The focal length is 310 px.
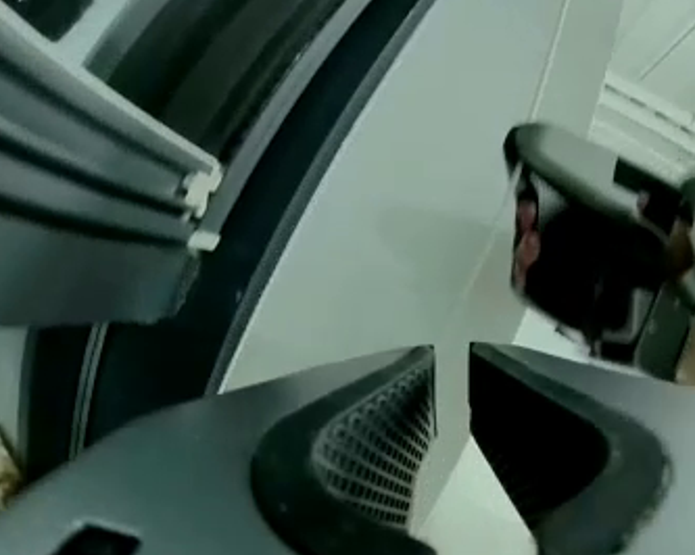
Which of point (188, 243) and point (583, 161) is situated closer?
point (583, 161)

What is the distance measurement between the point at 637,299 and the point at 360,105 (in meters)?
0.293

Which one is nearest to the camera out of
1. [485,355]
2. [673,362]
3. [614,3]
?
[485,355]

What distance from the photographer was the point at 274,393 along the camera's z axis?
0.091 m

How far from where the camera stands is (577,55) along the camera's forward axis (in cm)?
23.4

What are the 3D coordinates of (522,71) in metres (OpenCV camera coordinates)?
(0.184, -0.227, 0.261)

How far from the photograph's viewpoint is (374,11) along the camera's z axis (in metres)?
0.258

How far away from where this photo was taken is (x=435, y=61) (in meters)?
0.287

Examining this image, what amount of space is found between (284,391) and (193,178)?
19.1 cm

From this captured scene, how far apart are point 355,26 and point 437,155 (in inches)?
6.40

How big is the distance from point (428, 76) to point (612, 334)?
30.8 cm

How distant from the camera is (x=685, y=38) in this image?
28.49 inches

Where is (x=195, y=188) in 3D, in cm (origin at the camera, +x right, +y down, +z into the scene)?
(-11.3, -5.9, 23.0)

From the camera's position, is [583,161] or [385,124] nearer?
[583,161]

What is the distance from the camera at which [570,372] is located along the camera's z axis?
0.240 ft

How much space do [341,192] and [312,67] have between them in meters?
0.122

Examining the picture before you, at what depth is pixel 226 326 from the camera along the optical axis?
0.296 m

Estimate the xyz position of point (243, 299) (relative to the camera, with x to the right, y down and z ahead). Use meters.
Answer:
(-0.090, 0.020, 0.292)

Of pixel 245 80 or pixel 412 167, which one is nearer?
pixel 245 80

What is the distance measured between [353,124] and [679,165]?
2.533 meters

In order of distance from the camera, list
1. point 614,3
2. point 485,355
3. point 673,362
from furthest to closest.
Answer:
point 614,3 > point 673,362 > point 485,355

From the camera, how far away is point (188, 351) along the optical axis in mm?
304

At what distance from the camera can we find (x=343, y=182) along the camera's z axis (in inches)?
12.38
